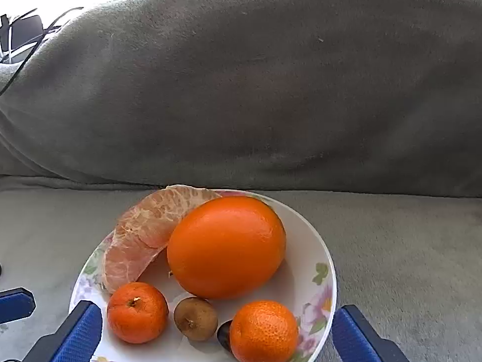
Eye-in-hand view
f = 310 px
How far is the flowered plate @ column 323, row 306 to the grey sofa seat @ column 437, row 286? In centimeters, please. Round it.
About 10 cm.
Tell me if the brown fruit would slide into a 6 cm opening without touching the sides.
Yes.
